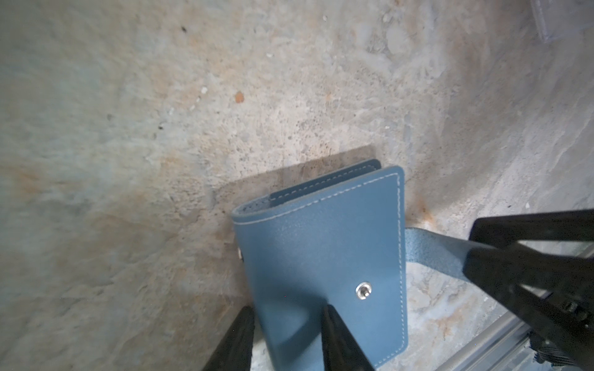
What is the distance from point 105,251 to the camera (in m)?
0.07

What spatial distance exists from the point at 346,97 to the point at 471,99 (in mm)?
92

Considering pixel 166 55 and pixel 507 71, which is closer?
pixel 166 55

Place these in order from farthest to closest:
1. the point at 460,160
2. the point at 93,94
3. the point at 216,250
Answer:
the point at 460,160, the point at 216,250, the point at 93,94

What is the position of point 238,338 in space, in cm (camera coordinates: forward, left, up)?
(7.2, 1.7, -4.6)

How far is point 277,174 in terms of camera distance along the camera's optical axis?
0.09 m

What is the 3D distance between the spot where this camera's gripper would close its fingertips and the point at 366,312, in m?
0.04

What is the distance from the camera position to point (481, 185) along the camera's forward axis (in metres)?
0.15

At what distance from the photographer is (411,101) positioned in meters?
0.11

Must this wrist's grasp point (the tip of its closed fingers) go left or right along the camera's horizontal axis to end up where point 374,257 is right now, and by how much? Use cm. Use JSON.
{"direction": "right", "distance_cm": 4.2}

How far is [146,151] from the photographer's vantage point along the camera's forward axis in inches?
2.78

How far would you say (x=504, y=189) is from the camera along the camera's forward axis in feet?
0.52

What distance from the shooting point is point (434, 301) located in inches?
6.02

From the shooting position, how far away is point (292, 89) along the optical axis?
0.09 metres

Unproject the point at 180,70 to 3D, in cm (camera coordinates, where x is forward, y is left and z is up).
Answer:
(7.0, 3.6, 4.0)

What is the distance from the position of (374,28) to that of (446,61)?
0.05 meters

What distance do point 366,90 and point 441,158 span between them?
68 millimetres

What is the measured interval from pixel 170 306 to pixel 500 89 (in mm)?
219

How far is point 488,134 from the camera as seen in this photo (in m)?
0.14

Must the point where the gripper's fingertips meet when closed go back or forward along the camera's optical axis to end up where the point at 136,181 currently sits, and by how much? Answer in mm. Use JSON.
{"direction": "back", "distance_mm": 23}

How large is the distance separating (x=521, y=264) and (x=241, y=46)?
126 millimetres

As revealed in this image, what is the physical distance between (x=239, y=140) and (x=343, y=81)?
53 millimetres

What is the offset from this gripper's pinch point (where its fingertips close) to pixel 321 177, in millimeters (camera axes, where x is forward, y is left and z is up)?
(1, -17, 59)

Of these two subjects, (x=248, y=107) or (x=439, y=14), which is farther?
(x=439, y=14)

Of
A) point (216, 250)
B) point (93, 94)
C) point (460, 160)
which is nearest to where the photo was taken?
point (93, 94)

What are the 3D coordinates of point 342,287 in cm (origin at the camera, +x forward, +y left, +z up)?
(9.4, -2.5, -3.8)
